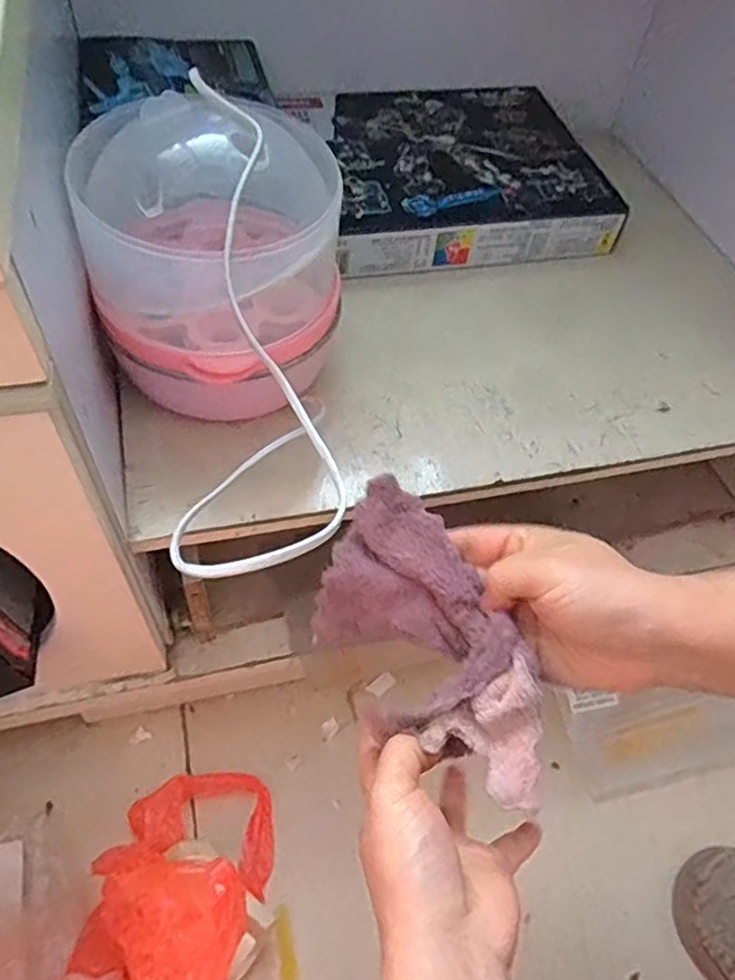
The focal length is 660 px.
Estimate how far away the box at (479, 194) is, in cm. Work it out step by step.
Endpoints: (338, 228), (627, 205)
True size: about 26.5 cm
Size in the image = sqrt((627 - 338)^2 + (228 - 205)^2) = 290 px
Depth = focal length * true size / size in the image = 660 * 26.5 / 290 = 60.3 cm
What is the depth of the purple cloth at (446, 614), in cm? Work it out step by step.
Endpoints: (379, 476), (532, 813)
True size: about 19.4 cm
Size in the image = sqrt((532 - 379)^2 + (813 - 476)^2) = 370 px
Depth = focal length * true size / size in the image = 660 * 19.4 / 370 = 34.6 cm
